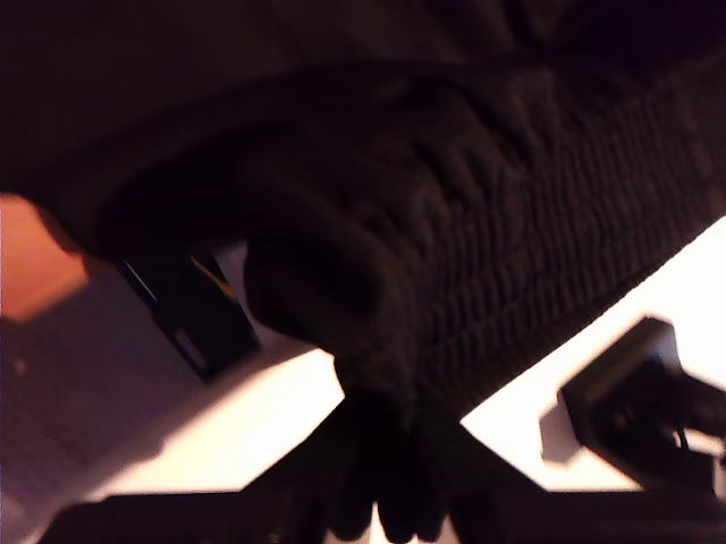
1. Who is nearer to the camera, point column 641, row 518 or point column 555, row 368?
Point column 641, row 518 sits closer.
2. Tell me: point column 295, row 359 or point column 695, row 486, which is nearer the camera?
That's point column 295, row 359.
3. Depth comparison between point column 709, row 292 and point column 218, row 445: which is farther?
Point column 709, row 292 lies farther out.
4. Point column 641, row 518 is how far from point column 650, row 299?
31.8 centimetres
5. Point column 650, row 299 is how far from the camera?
Looks like 33.4 centimetres.
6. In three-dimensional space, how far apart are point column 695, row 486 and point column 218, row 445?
About 26.4 centimetres.
